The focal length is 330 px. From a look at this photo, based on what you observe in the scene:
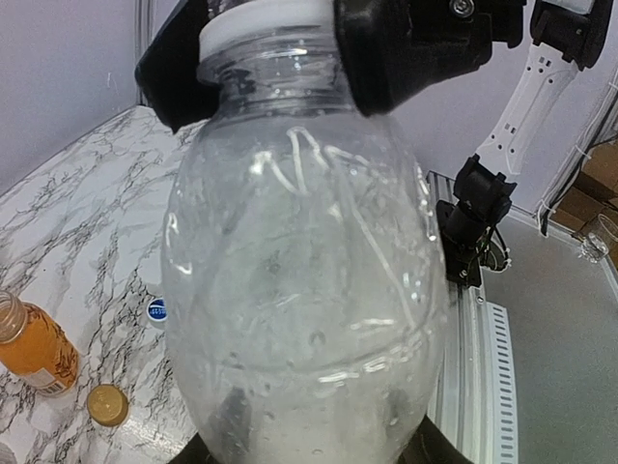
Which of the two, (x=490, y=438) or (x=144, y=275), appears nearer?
(x=490, y=438)

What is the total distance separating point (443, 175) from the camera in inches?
26.83

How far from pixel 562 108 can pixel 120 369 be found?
2.693 feet

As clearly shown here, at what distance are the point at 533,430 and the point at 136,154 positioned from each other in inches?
29.25

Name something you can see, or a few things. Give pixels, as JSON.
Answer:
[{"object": "tall clear bottle", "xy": [309, 251]}]

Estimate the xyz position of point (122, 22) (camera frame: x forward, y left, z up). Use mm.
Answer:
(529, 429, 479)

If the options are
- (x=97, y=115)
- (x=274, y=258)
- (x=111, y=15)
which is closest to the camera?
(x=274, y=258)

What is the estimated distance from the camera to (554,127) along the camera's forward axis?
51.6 centimetres

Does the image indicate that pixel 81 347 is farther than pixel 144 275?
No

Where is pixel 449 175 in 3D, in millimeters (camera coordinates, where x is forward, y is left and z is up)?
(678, -301, 140)

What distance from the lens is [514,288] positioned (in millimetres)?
458

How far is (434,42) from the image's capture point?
0.067 metres

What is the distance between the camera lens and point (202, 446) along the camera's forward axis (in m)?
0.062

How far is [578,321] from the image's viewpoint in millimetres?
430

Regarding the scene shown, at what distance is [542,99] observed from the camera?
31.8 cm

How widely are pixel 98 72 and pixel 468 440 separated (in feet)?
2.913

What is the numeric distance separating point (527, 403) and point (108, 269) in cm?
54.4

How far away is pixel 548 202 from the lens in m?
0.607
